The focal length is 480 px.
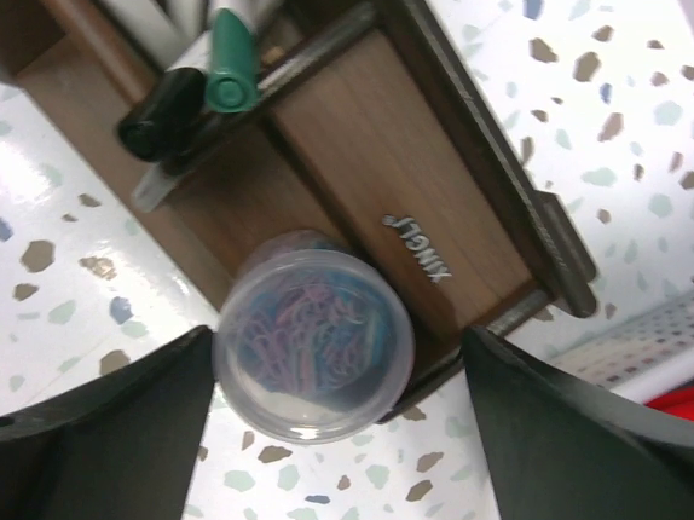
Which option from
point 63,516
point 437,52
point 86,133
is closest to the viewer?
point 63,516

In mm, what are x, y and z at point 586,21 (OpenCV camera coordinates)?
(141, -140, 282)

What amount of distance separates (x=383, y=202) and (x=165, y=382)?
8.0 cm

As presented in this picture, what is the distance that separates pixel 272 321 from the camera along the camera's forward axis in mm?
143

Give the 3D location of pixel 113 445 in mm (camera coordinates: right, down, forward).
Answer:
(-39, 31, 78)

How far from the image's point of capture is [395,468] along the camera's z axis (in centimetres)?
31.5

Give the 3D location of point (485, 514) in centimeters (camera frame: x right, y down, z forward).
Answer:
(10.1, 18.5, 33.8)

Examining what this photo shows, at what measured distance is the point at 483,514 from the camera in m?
0.338

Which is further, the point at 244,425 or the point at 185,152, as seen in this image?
the point at 244,425

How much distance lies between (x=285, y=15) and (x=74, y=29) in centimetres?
9.6

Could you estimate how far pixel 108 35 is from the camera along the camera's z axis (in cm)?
12.6

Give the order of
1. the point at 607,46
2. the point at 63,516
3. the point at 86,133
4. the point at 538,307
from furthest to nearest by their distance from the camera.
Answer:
the point at 607,46
the point at 86,133
the point at 538,307
the point at 63,516

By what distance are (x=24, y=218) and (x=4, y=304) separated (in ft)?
0.158

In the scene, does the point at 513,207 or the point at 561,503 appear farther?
the point at 513,207

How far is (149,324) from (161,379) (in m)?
0.183

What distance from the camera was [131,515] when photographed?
0.084m

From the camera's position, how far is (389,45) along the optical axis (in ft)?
0.442

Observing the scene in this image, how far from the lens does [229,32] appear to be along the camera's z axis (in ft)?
0.412

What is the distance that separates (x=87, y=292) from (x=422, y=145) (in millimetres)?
206

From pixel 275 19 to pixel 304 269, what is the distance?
0.115 m

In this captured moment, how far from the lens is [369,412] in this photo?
0.474 feet

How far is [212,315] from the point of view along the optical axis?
27.2 cm
